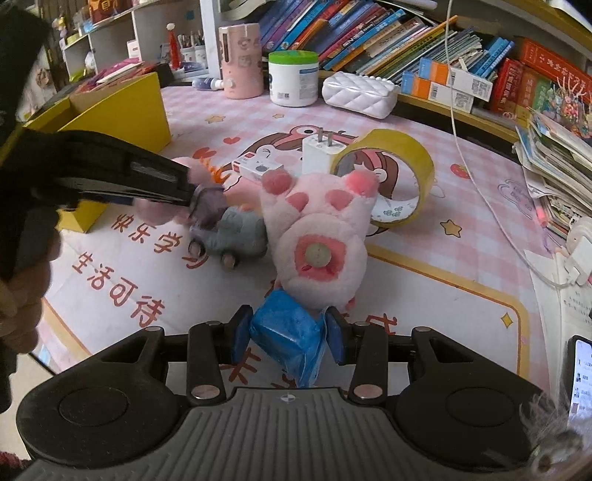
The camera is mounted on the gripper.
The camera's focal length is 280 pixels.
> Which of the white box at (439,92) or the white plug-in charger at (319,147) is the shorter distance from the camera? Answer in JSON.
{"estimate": "white plug-in charger"}
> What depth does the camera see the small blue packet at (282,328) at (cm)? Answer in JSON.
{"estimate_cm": 12.2}
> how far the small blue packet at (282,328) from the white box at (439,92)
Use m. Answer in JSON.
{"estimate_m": 0.516}
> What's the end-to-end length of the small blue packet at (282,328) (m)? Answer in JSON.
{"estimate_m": 0.040}
